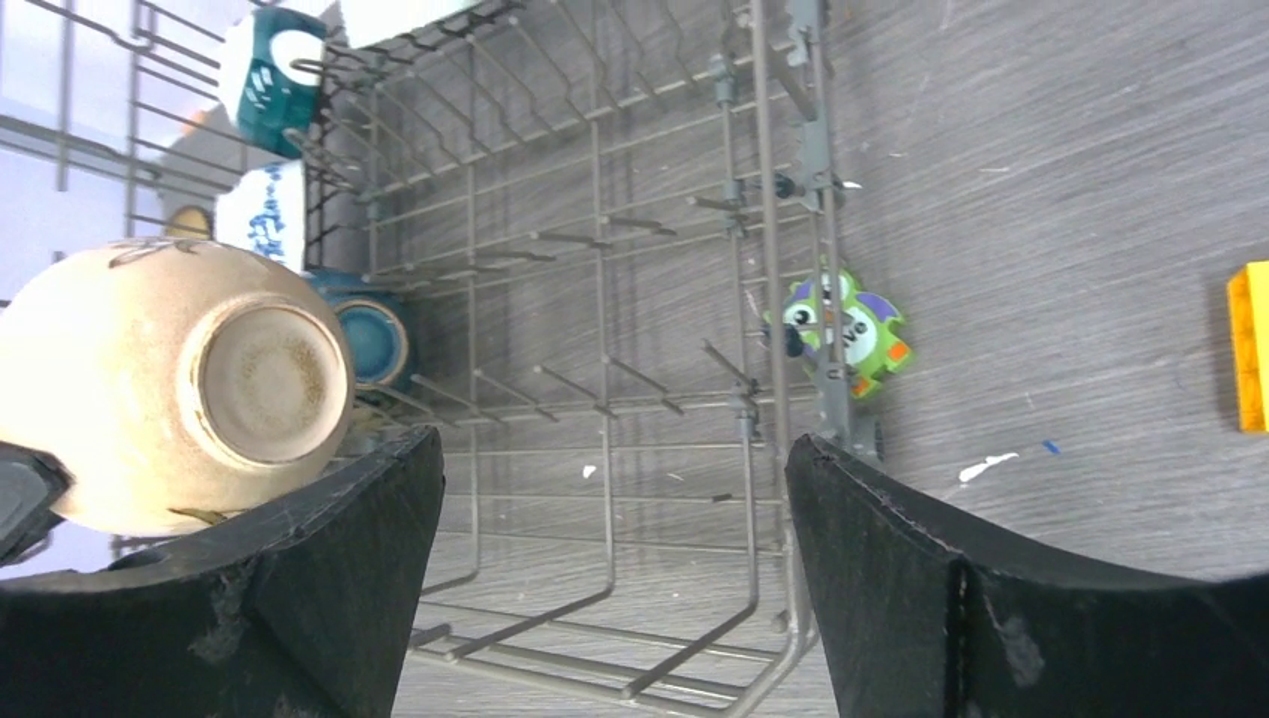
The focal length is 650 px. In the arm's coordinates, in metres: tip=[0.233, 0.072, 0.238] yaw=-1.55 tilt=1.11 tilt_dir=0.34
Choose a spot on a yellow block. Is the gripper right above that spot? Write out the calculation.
Yellow block: pixel (1248, 284)
Where the gripper would land: (856, 453)
Offset right in the picture: about 0.158 m
Offset up in the picture: about 0.065 m
Picture right, in the arm's axes = (cos(yaw), sin(yaw)) = (cos(-1.55), sin(-1.55)) = (0.021, -1.000)
Picture up, in the arm's axes = (-sin(yaw), cos(yaw)) = (1.000, 0.021)
Move = offset right * picture right + offset up * picture up = 0.158 * (0.021, -1.000) + 0.065 * (1.000, 0.021) = (0.068, -0.157) m
Target = tip + move = (0.233, 0.072) + (0.068, -0.157) = (0.301, -0.085) m
Length of the move = sqrt(0.068^2 + (-0.157)^2) = 0.171 m
Lined up (within 0.02 m)? 0.171 >= 0.02, so no
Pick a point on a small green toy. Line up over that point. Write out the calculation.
Small green toy: pixel (879, 352)
Where the gripper would land: (856, 453)
Offset right in the picture: about 0.018 m
Offset up in the picture: about 0.050 m
Picture right, in the arm's axes = (cos(yaw), sin(yaw)) = (cos(-1.55), sin(-1.55)) = (0.021, -1.000)
Picture up, in the arm's axes = (-sin(yaw), cos(yaw)) = (1.000, 0.021)
Move = offset right * picture right + offset up * picture up = 0.018 * (0.021, -1.000) + 0.050 * (1.000, 0.021) = (0.050, -0.017) m
Target = tip + move = (0.233, 0.072) + (0.050, -0.017) = (0.283, 0.055) m
Length of the move = sqrt(0.050^2 + (-0.017)^2) = 0.053 m
Lined up to begin with (within 0.02 m)? 0.053 >= 0.02, so no
